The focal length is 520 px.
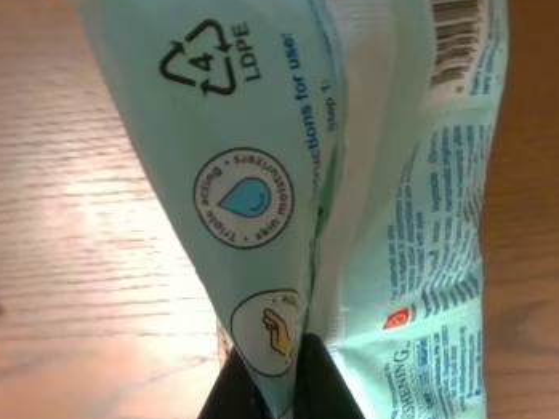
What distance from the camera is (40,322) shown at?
25.4cm

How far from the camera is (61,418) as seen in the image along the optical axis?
28.7 centimetres

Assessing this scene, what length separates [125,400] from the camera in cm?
28.8

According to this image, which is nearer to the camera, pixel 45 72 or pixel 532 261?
pixel 45 72

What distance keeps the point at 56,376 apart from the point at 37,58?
0.17 metres

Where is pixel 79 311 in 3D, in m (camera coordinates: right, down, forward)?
(-0.098, 0.050, 0.254)

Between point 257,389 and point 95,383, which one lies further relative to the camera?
point 95,383

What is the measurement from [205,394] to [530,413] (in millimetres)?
212

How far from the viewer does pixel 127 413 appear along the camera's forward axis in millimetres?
293

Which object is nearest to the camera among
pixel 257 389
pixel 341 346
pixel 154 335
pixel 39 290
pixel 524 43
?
pixel 257 389

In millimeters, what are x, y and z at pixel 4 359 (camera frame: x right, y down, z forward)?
(-140, 76, 261)

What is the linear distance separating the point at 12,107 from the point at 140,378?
0.16 metres

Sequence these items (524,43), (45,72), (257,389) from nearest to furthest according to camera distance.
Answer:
(257,389) < (45,72) < (524,43)

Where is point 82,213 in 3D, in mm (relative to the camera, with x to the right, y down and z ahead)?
(-87, 2, 228)

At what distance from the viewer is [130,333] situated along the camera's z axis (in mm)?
265

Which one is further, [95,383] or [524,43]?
[95,383]

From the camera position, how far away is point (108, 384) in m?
0.28

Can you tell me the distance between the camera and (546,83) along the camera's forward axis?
0.23 meters

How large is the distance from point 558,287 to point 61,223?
0.859 ft

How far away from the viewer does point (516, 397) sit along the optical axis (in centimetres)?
33.3

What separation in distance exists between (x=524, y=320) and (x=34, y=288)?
264mm

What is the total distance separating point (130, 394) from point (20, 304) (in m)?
0.08

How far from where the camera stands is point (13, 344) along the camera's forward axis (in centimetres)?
25.8
